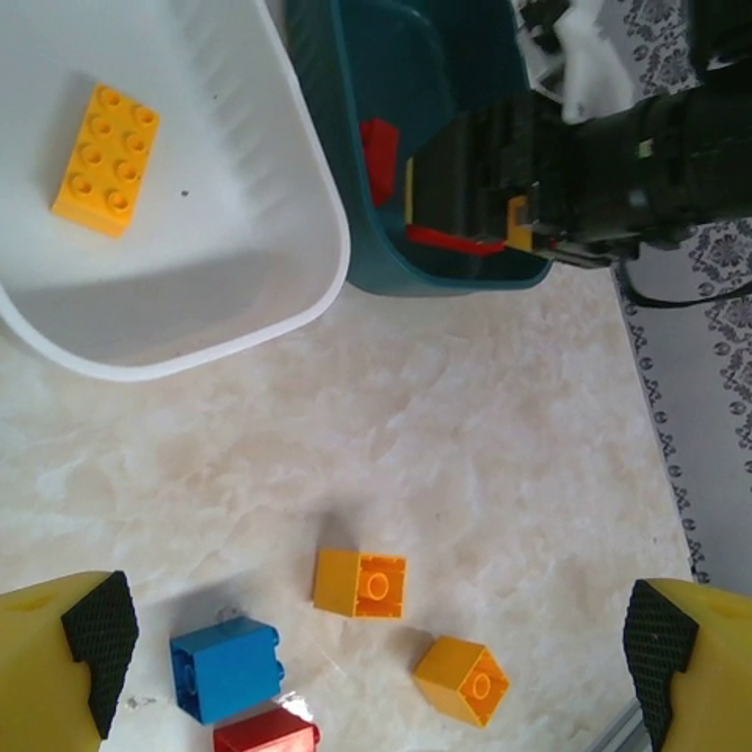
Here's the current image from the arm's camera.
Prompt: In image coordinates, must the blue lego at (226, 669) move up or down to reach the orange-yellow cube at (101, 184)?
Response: up

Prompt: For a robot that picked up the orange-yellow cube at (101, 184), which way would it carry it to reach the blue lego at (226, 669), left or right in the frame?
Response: right

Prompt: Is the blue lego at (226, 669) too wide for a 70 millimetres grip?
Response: nope

